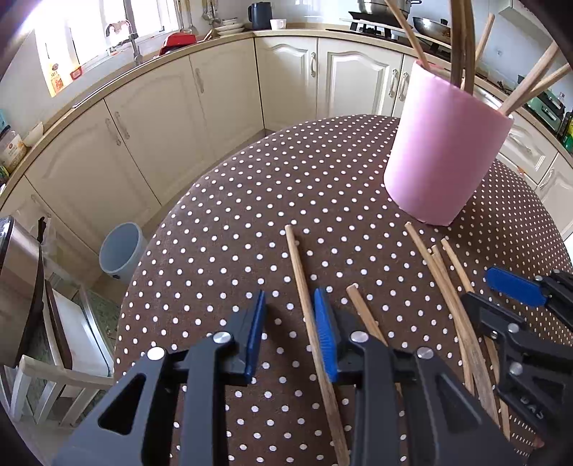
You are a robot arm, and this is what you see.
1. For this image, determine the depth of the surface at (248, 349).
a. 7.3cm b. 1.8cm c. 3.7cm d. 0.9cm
a
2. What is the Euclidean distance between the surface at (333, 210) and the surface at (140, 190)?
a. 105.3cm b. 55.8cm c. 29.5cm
a
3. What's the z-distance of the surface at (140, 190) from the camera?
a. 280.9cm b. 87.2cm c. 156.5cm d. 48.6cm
b
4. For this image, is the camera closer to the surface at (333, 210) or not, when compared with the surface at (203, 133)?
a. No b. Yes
b
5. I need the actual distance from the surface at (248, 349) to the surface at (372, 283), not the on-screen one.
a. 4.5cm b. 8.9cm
b
